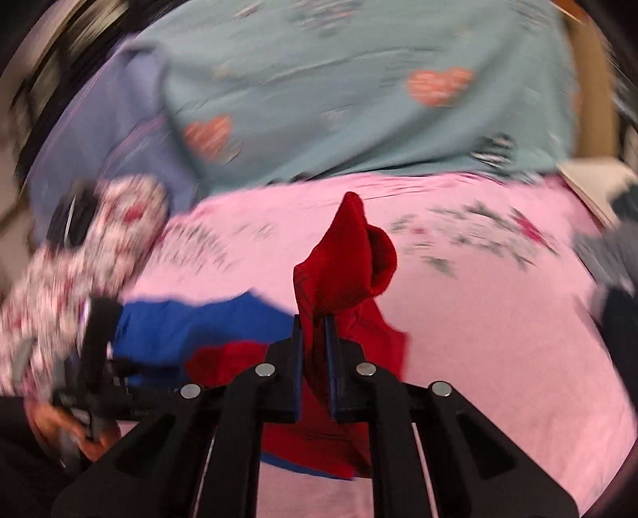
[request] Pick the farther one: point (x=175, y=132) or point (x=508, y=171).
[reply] Point (x=175, y=132).
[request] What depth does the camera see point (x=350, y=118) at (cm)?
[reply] About 49.7 cm.
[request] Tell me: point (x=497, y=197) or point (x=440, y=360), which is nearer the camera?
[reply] Point (x=440, y=360).
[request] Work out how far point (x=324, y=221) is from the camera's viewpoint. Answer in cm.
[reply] About 49.0 cm.
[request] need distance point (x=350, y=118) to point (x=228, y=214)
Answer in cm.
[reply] About 38.8 cm.
